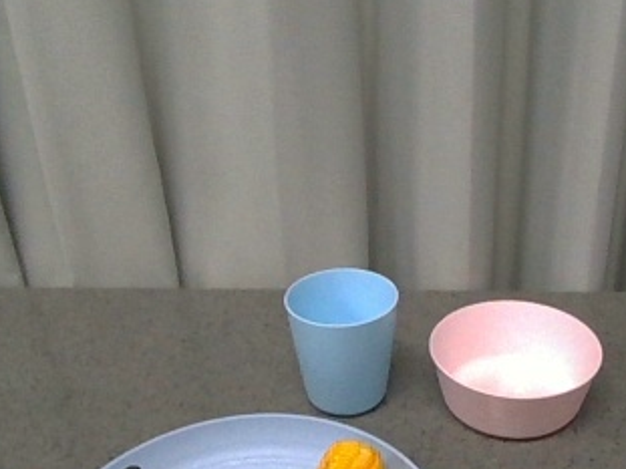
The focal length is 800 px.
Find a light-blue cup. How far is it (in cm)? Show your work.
Pixel: (341, 308)
Edge pixels: (294, 342), (393, 342)
Span in the image = 393 − 294 = 99 px
Real span ≈ 6.6 cm
Depth = focal length × real span / span in the image = 800 × 6.6 / 99 = 53.3 cm
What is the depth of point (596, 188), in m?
0.679
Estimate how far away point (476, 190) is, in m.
0.680
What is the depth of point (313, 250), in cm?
70.1
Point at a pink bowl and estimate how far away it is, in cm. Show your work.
Pixel: (520, 363)
Edge pixels: (437, 369), (598, 369)
Span in the image = 598 − 437 = 161 px
Real span ≈ 11.3 cm
Depth = focal length × real span / span in the image = 800 × 11.3 / 161 = 56.1 cm
